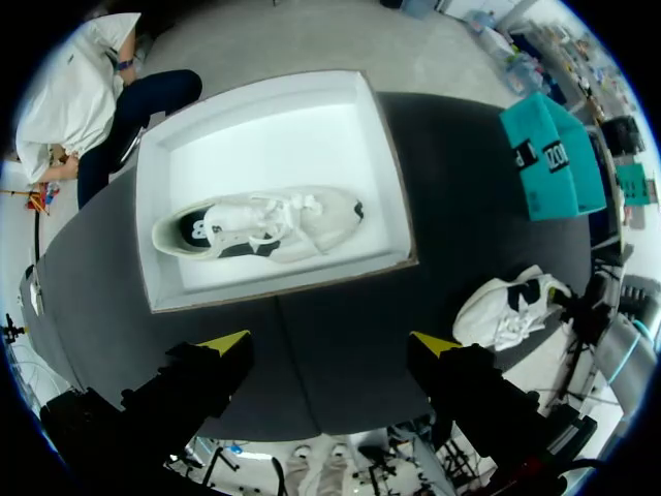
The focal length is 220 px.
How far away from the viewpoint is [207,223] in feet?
0.790

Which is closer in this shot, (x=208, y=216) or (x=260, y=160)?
(x=208, y=216)

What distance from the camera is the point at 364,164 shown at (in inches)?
13.26

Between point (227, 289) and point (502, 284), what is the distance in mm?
458

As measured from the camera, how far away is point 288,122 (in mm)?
323

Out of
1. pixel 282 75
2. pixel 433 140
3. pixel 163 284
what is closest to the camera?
pixel 282 75

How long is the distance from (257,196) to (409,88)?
4.599 ft

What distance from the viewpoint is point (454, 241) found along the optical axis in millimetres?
356

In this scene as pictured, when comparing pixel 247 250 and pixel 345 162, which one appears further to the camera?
pixel 345 162

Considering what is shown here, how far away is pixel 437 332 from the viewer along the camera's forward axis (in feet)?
1.190

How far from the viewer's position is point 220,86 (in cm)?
101.4

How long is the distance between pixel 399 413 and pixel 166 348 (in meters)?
0.524

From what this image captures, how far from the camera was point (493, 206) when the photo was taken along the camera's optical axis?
1.177ft

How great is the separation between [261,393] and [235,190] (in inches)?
14.90

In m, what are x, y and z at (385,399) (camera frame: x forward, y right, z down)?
(0.365, 0.111, 0.300)

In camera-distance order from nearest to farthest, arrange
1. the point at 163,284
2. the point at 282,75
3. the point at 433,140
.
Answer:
the point at 282,75 < the point at 163,284 < the point at 433,140

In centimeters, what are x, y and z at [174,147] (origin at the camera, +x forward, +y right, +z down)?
(29.9, -30.0, -20.2)

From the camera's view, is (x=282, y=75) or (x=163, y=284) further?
(x=163, y=284)

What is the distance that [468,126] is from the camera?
34.8cm

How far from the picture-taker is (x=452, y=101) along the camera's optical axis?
344mm

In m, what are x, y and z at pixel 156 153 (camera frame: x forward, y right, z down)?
(0.264, -0.312, -0.178)

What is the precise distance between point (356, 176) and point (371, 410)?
1.500 ft

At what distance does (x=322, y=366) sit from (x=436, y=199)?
0.359 meters
